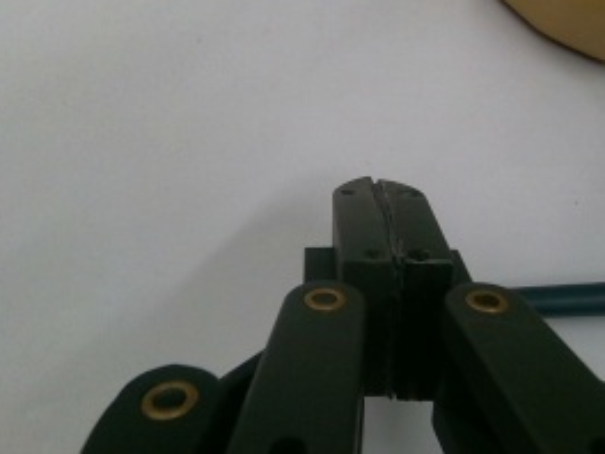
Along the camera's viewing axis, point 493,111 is one hundred thirty-two millimetres out.
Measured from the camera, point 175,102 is one hundred twenty-four millimetres away.
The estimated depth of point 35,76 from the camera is one hundred twenty-four millimetres.
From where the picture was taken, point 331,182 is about one hundred nineteen millimetres away.
